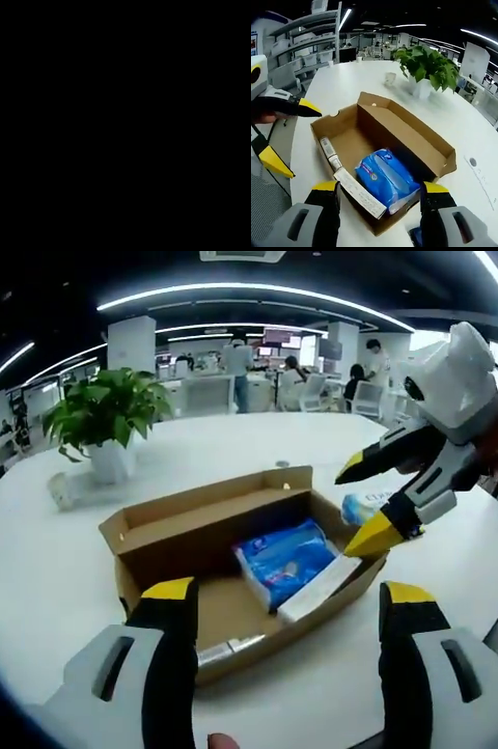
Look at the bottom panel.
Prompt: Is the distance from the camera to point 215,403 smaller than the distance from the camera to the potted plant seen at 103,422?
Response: no

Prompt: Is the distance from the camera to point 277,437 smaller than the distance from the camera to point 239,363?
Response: yes

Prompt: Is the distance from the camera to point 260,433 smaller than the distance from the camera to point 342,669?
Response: no

